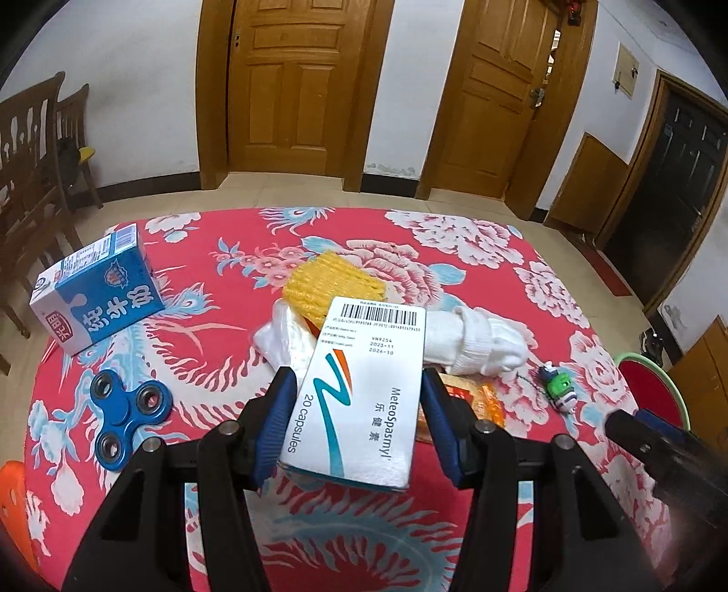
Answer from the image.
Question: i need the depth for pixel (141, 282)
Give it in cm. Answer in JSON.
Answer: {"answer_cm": 15.7}

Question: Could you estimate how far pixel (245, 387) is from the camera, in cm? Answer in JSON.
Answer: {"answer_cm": 15.7}

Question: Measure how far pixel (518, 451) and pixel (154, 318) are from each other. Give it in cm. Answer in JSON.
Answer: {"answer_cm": 24.0}

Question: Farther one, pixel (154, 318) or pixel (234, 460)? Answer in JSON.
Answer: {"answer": "pixel (154, 318)"}

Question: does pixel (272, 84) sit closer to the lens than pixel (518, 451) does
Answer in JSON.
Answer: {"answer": false}

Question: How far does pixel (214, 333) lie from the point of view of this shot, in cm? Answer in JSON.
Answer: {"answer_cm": 17.9}

